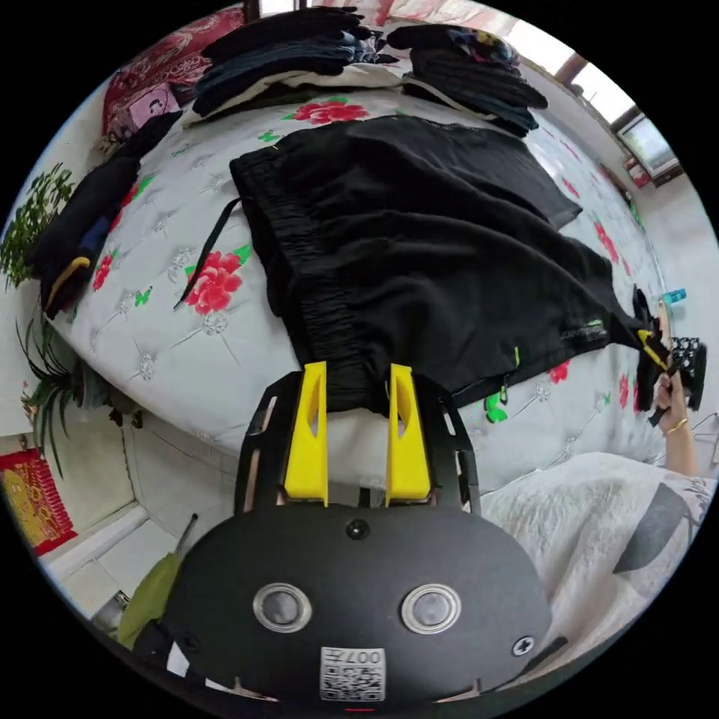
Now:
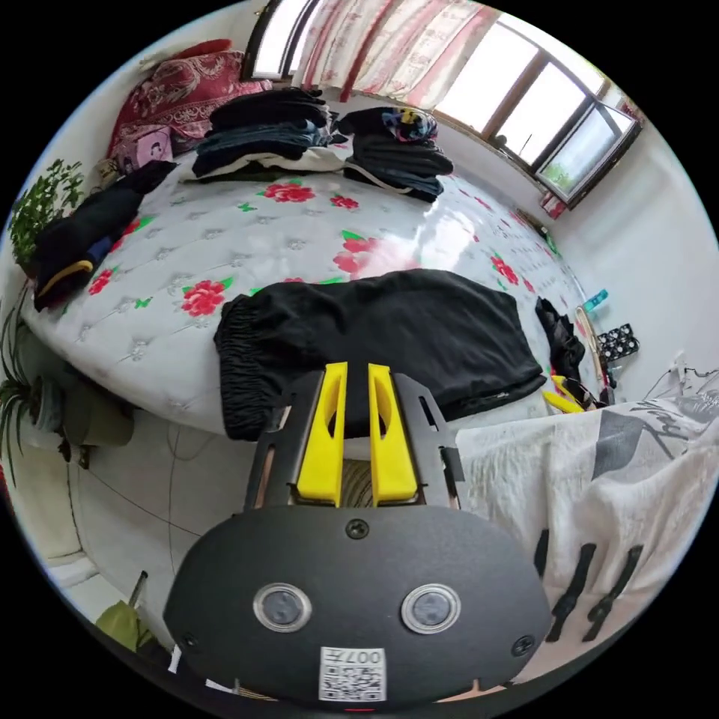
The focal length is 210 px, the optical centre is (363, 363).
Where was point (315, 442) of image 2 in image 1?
moved
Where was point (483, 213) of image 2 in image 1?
[574, 162]
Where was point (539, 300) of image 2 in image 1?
[635, 290]
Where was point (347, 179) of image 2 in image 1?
[409, 97]
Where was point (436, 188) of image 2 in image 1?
[528, 121]
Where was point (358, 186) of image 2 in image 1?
[424, 105]
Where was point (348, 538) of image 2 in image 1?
on the gripper
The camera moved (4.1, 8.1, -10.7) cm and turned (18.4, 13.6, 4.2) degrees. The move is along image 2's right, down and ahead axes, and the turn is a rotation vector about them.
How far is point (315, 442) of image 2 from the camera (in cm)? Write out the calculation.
Same point in image 1: it moved, so can't triangulate
Depth ≈ 7.5 cm
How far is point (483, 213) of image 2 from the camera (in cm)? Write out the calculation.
Same point in image 1: (574, 162)
Lens distortion: too large to triangulate
Depth ≈ 81.1 cm
